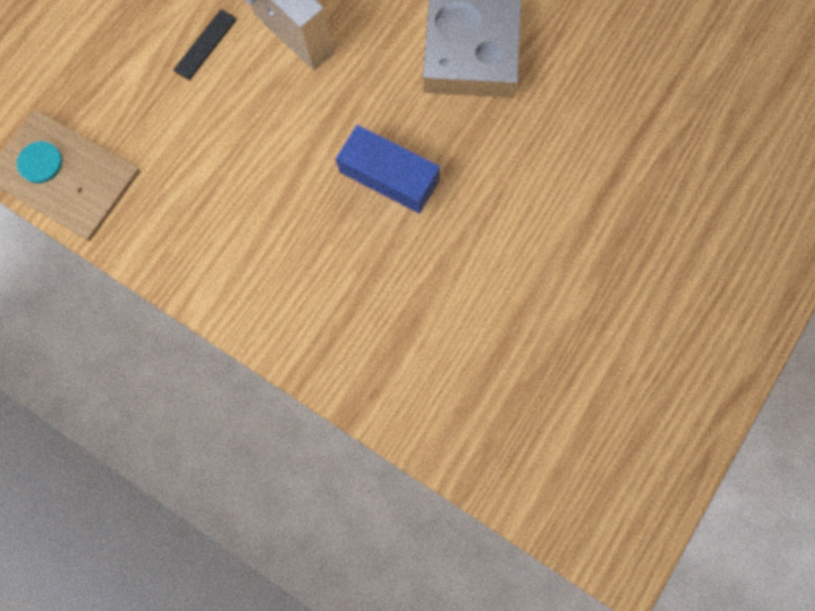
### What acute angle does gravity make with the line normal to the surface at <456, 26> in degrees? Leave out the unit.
0

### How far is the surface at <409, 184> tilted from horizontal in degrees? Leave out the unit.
1

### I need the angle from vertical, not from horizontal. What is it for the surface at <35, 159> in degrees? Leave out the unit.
90

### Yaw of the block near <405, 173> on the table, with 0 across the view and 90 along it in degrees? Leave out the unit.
29

